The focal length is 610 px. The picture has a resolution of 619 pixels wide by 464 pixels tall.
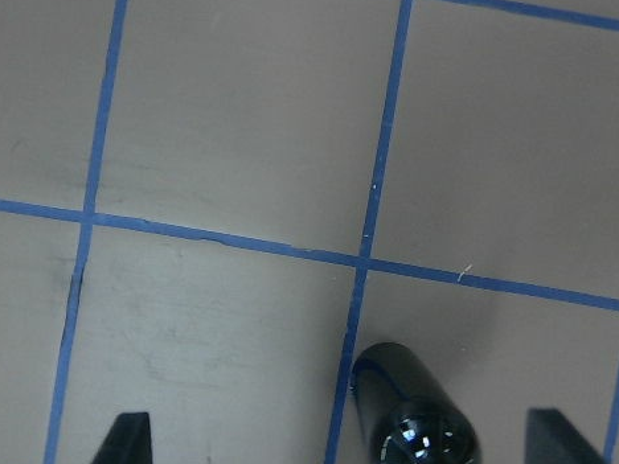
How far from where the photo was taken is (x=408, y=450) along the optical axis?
1.221 ft

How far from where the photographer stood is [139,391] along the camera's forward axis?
534mm

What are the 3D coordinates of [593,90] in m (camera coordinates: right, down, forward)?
(0.245, -0.122, 0.531)

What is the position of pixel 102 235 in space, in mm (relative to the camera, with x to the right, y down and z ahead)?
(-179, 3, 524)

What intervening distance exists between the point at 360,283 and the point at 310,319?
5.3 cm

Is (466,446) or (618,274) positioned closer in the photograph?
(466,446)

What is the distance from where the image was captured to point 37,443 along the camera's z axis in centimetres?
53.4

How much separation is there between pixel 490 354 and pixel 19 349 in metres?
0.409

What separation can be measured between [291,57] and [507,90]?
188 millimetres

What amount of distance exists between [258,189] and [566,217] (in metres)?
0.268

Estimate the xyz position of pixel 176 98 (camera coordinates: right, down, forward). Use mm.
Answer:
(-114, -115, 518)

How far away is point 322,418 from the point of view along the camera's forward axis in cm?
54.2

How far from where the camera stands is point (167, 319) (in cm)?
53.1

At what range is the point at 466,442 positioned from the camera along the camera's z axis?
37.7 centimetres

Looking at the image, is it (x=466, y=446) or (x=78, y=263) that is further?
(x=78, y=263)

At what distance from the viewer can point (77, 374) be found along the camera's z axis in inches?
20.91

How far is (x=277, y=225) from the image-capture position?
20.82 inches

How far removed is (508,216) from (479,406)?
0.168 metres

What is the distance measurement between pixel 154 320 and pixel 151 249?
0.204 feet

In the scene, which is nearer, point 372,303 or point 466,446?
point 466,446

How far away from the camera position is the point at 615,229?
0.540 meters
